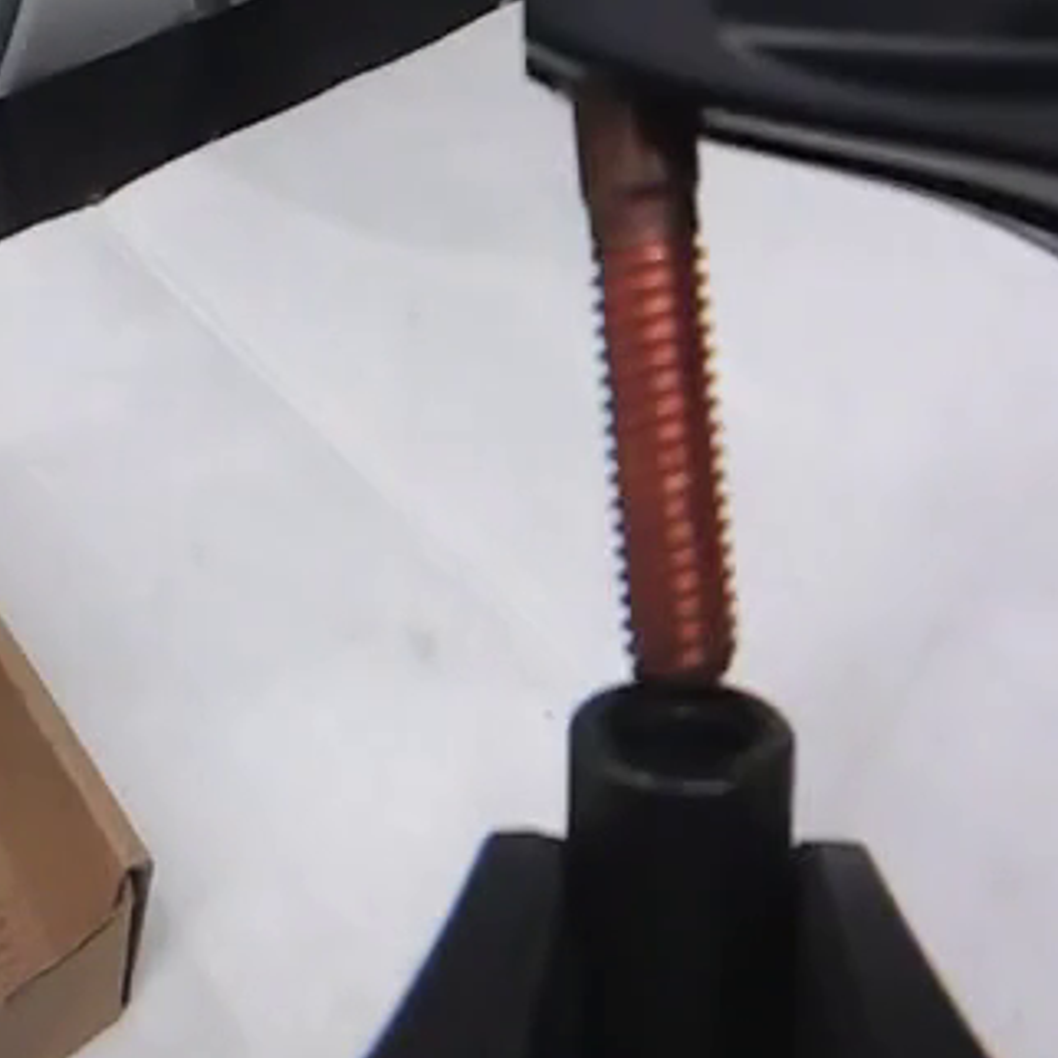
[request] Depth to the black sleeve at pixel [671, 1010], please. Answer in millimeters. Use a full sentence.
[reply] The estimated depth of the black sleeve at pixel [671, 1010] from the camera is 102 millimeters.
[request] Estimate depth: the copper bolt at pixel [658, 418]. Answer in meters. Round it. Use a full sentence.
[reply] The copper bolt at pixel [658, 418] appears at a camera distance of 0.11 meters.
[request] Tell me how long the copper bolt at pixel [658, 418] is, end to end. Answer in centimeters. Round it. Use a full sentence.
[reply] The object referred to as the copper bolt at pixel [658, 418] is roughly 4 centimeters long.
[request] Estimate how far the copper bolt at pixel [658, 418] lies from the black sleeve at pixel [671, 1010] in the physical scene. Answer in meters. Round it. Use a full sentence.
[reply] The real-world distance between the black sleeve at pixel [671, 1010] and the copper bolt at pixel [658, 418] is approximately 0.04 meters.
